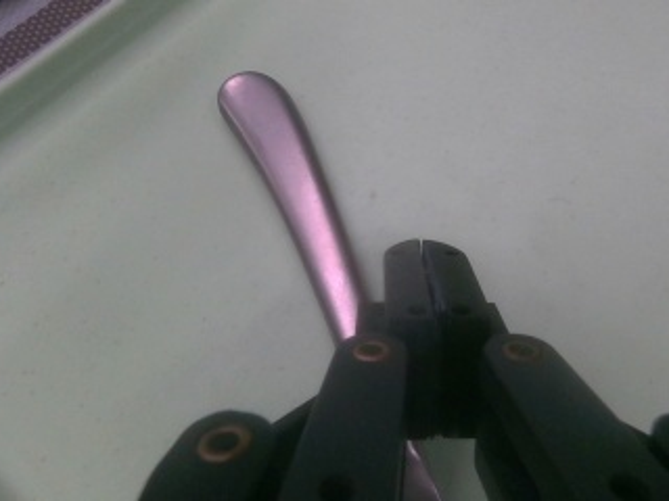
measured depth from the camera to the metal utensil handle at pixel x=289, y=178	124 millimeters
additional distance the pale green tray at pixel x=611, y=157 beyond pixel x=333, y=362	56 millimeters
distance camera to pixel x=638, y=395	107 millimeters
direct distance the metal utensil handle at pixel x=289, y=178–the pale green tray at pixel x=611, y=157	93 millimeters
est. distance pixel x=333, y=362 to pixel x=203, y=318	57 millimeters
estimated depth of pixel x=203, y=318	116 millimeters
